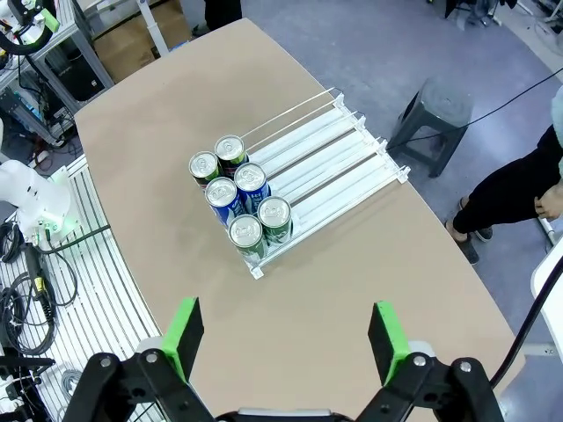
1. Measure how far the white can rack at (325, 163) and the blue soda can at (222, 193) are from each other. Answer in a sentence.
Taking depth into account, the white can rack at (325, 163) and the blue soda can at (222, 193) are 25.9 centimeters apart.
